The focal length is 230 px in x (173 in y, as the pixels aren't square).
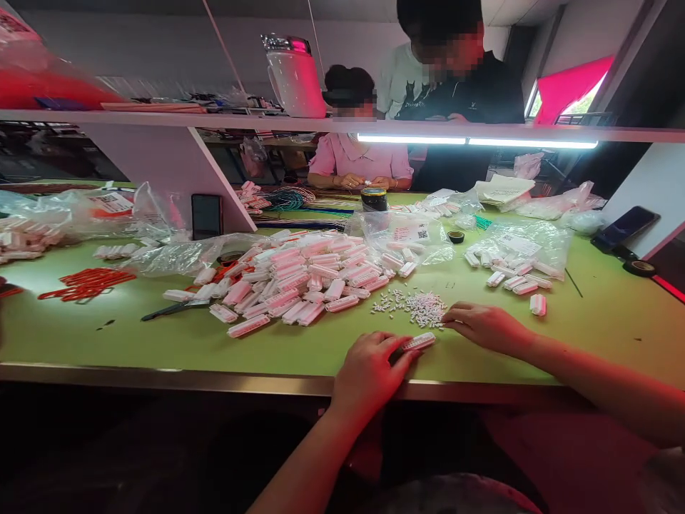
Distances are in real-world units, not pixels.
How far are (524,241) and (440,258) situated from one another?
23.7 centimetres

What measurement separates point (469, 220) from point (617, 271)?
414 mm

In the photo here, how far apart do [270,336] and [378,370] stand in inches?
8.64

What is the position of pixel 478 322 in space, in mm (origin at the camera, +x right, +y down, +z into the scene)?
(179, 118, 277)

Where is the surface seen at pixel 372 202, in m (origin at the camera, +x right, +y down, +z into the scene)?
(0.075, -0.182, 0.587)

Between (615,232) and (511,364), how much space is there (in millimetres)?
925

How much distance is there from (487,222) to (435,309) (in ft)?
1.54

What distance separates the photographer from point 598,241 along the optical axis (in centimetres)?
75.9

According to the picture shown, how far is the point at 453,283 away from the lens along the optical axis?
450mm

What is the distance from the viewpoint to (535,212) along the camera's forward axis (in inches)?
25.94

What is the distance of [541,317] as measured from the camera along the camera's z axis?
334 millimetres

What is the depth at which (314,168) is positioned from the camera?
1.16 meters

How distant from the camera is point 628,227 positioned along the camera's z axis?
0.56m

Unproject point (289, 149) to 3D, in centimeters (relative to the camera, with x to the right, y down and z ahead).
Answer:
(-58.0, -170.0, 311.4)

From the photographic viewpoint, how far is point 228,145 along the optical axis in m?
2.45

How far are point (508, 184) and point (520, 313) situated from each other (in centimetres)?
69.6

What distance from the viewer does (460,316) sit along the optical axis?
0.992 feet

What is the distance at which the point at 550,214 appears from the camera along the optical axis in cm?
62.9
